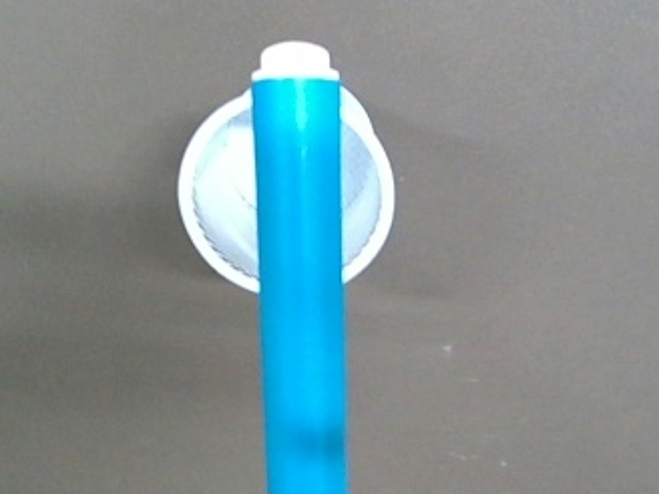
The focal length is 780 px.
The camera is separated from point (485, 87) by 415 millimetres.
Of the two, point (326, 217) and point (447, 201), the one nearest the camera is point (326, 217).
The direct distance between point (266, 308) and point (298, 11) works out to 298 millimetres.
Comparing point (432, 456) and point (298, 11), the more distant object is point (432, 456).
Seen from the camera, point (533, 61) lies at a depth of 411 millimetres.
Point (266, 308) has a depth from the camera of 139 millimetres.
